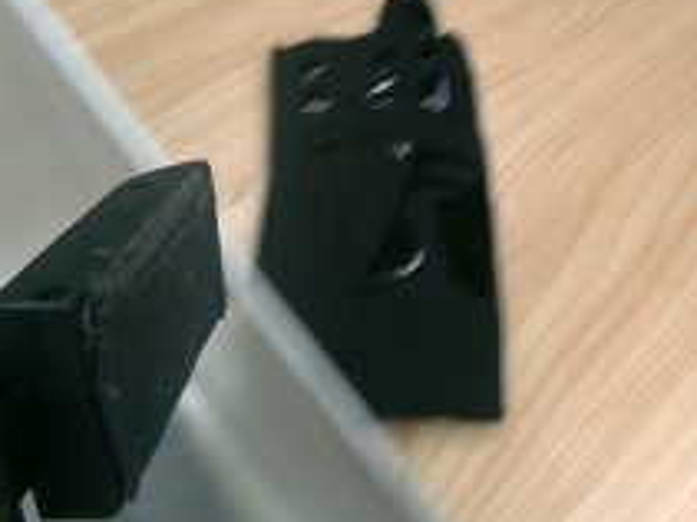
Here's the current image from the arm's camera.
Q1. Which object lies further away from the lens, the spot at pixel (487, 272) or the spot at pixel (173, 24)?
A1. The spot at pixel (173, 24) is further away.

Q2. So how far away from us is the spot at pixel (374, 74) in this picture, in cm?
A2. That's 33 cm.

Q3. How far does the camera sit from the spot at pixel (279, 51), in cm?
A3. Roughly 33 cm from the viewpoint.

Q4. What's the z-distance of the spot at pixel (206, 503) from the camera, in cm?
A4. I'd say 25 cm.

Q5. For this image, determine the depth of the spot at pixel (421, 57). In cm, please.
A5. The spot at pixel (421, 57) sits about 34 cm away.

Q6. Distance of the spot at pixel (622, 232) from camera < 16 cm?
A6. no

